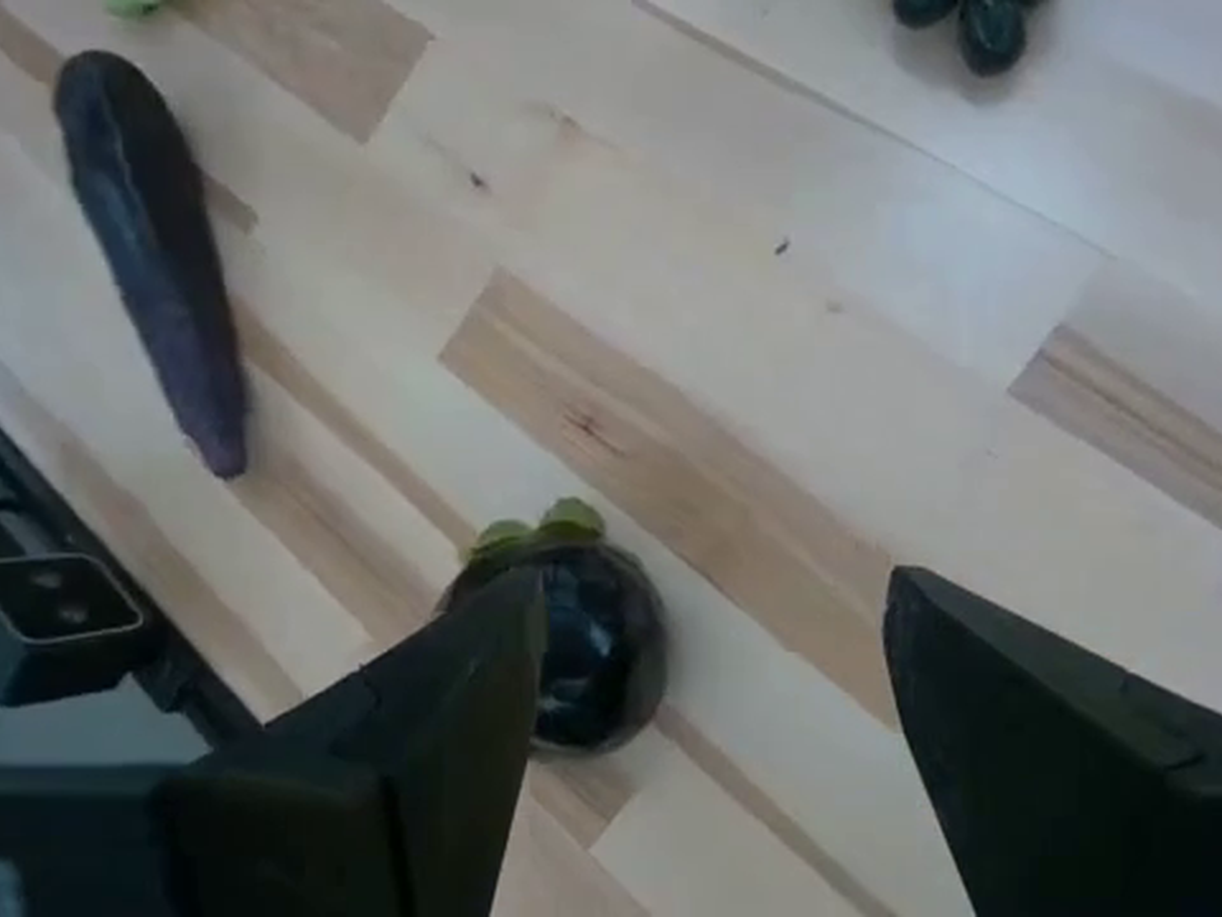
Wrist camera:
(1) Is a leftward move in the image the correct choice for getting from the dark round fruit at (x=983, y=54) to the aubergine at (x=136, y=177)?
Solution: yes
(2) Does the dark round fruit at (x=983, y=54) fall inside the right half of the frame?
Solution: yes
